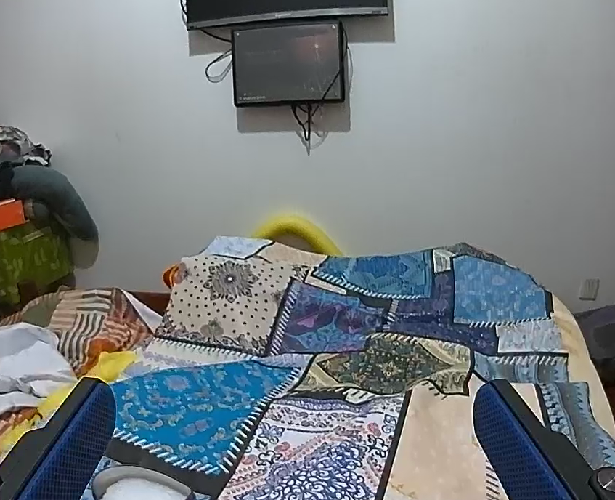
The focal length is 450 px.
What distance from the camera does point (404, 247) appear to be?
5.592 feet

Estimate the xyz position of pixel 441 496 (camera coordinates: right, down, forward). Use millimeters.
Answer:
(118, 211, 333)

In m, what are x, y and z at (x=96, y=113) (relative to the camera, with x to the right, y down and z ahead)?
(-0.890, -0.587, 1.703)

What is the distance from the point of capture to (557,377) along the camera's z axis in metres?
0.61

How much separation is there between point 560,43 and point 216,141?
1391 millimetres

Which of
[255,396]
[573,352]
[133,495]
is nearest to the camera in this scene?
[133,495]

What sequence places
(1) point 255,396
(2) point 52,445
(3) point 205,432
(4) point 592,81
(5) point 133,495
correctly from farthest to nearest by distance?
(4) point 592,81
(1) point 255,396
(3) point 205,432
(5) point 133,495
(2) point 52,445

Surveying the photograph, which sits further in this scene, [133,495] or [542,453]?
[133,495]

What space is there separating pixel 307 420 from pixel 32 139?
1.95 m

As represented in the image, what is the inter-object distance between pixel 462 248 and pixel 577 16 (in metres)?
1.17

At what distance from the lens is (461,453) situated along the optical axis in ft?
1.32

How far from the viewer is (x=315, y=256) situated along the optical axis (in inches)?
42.03

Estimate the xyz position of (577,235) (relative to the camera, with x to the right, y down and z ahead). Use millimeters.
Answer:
(1092, -66, 1579)

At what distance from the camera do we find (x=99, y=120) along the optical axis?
5.609 ft

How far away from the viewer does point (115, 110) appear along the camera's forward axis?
169.0 centimetres

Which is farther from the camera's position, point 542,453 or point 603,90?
point 603,90

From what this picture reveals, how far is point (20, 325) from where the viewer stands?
1.00 m

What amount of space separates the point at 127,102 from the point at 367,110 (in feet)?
3.17

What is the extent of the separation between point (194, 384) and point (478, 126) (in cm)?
138.8

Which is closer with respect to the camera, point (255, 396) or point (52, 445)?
point (52, 445)

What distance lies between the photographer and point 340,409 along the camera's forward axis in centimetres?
49.6

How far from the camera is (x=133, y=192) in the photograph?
1.78 meters

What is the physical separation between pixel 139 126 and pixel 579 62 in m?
1.77
